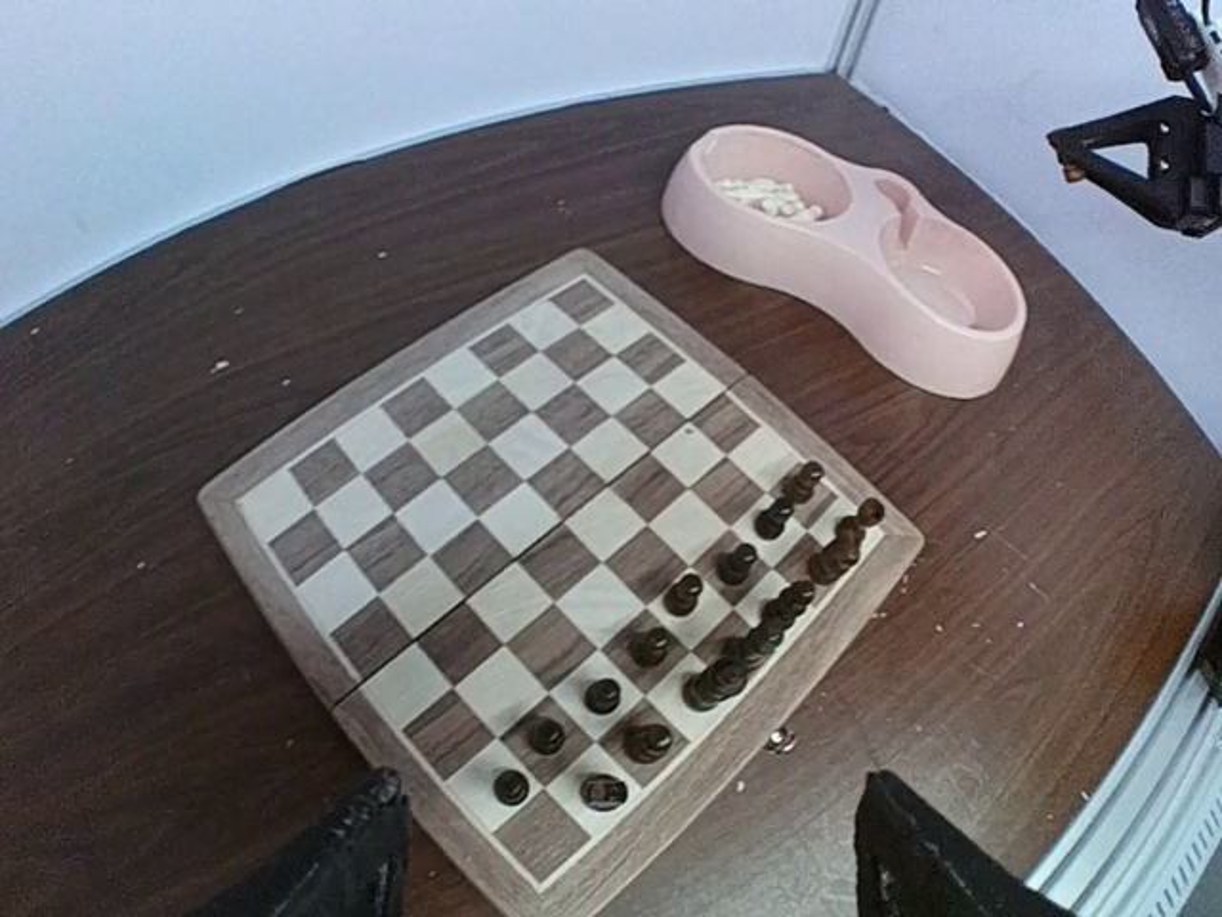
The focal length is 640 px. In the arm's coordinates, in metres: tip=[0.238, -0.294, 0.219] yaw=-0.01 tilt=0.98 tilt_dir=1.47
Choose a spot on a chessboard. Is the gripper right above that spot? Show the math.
Chessboard: at (468, 543)
Spot straight below the gripper: (579, 823)
Gap right in the image ≈ -0.058 m
Gap up in the image ≈ 0.126 m
Image right, in the arm's axes = (cos(yaw), sin(yaw)) = (cos(-0.01), sin(-0.01)) = (1.000, -0.010)
Image up, in the arm's axes = (-sin(yaw), cos(yaw)) = (0.010, 1.000)
Move = gap right * image right + gap up * image up = -0.058 * (1.000, -0.010) + 0.126 * (0.010, 1.000) = (-0.057, 0.127) m
New position = tip + move = (0.238, -0.294) + (-0.057, 0.127) = (0.181, -0.167) m
Length of the move = sqrt((-0.057)^2 + 0.127^2) = 0.139 m
Lined up (within 0.02 m)? 0.139 >= 0.02, so no
